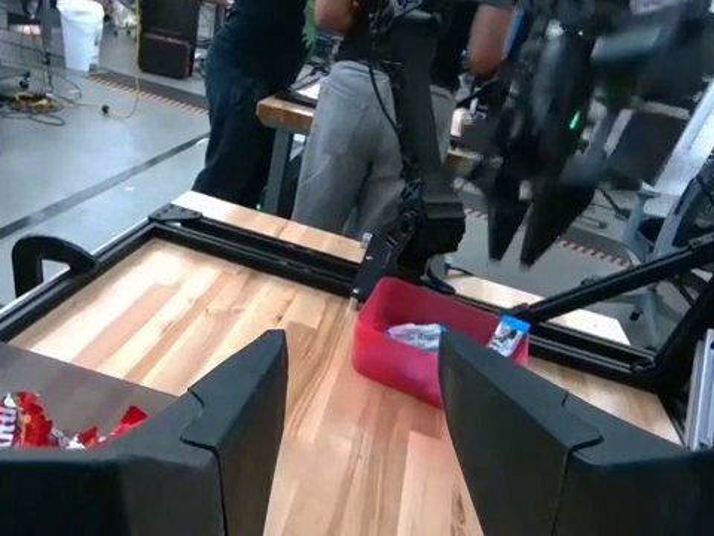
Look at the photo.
Question: Is pixel column 585, row 69 further back in the scene than pixel column 473, row 438? (Y/N)
Answer: Y

Question: please estimate depth for pixel column 107, row 222
(Unit: meters)
Answer: 2.36 m

Question: Quick one: depth of pixel column 665, row 305, in meters?
Answer: 2.73 m

Question: depth of pixel column 75, row 124
(Unit: meters)
Answer: 3.42 m

Question: Tell me how far into the scene pixel column 280, row 109 sits, measured from the camera. (Unit: meters)
Answer: 1.63 m

